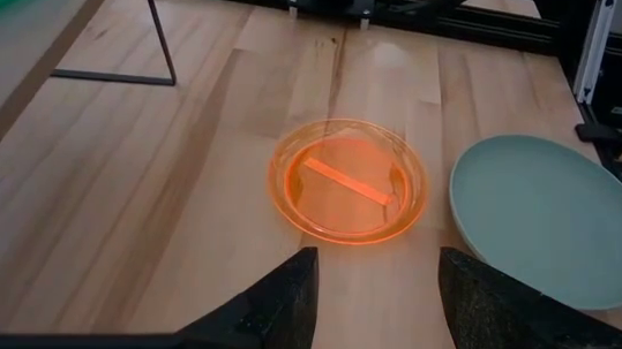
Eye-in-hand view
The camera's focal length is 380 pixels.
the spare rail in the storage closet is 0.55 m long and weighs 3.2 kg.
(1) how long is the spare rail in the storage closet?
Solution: 0.55 m long
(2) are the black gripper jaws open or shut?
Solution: they're open
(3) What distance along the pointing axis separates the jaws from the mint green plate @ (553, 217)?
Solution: 26.6 centimetres from the fingertips.
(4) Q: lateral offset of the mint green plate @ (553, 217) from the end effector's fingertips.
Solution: Roughly 20.1 centimetres right for the mint green plate @ (553, 217).
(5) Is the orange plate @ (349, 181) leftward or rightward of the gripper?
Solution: For the orange plate @ (349, 181), it's left.
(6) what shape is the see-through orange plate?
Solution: it's round.
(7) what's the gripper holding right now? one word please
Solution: nothing
